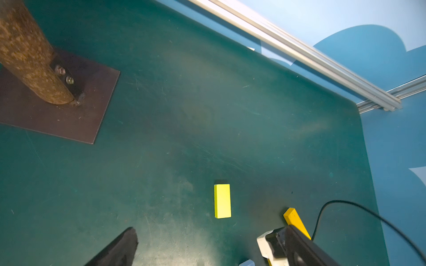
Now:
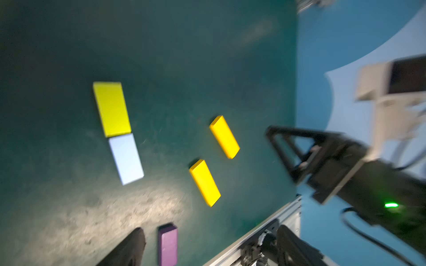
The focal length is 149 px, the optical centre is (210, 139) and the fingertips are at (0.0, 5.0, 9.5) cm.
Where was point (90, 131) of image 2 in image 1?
[208, 212]
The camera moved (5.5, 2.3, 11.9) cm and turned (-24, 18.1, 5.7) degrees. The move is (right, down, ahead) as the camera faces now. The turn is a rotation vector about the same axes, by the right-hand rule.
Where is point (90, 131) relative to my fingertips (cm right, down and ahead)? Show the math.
Match in image 1: (208, 212)
Lens distortion: small
With the camera's turn undone = (208, 212) rotated by (24, -18.1, -5.7) degrees = (165, 148)
Shift in x = 165 - 90 = 75 px
Pixels from centre = 165 - 210 = -45 px
Depth = (focal length * move right - pixels from centre * move ahead) / shift = (149 * 5.5 - (-45) * 11.9) / 75 = (819.5 - (-535.5)) / 75 = 1355 / 75 = 18.1 cm
Right of the camera = (x - centre x) * depth / focal length = (90 - 210) * 18.1 / 149 = -14.6 cm
Down from the camera = (y - centre y) * depth / focal length = (131 - 139) * 18.1 / 149 = -1.0 cm
From the fingertips = (right, down, depth) - fingertips = (-14.6, -1.0, 18.1) - (0.0, 5.0, 9.5) = (-14.6, -6.0, 8.6) cm
Between the fingers? no
